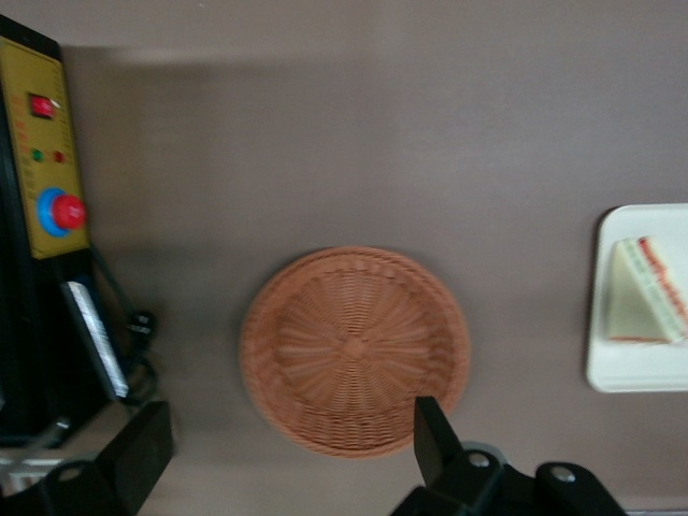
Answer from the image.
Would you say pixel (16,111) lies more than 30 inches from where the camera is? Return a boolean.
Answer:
false
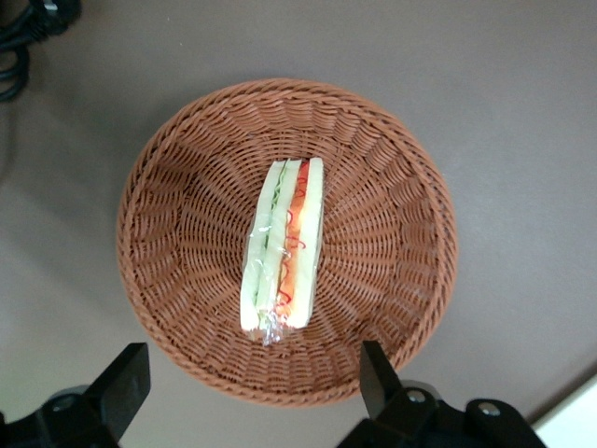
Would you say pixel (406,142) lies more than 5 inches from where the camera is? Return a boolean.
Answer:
true
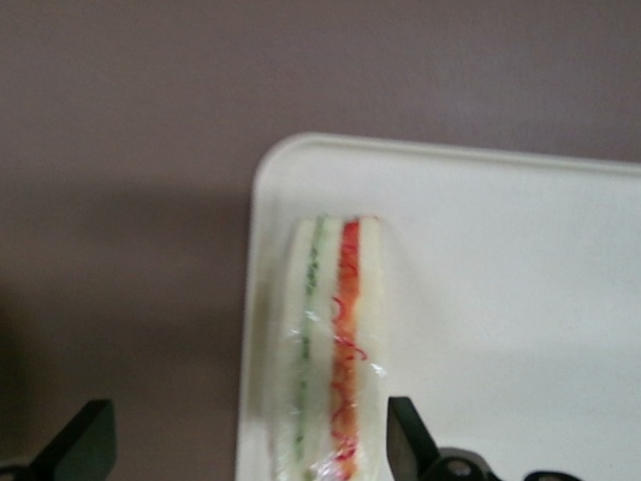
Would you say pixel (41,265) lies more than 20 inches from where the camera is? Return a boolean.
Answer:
false
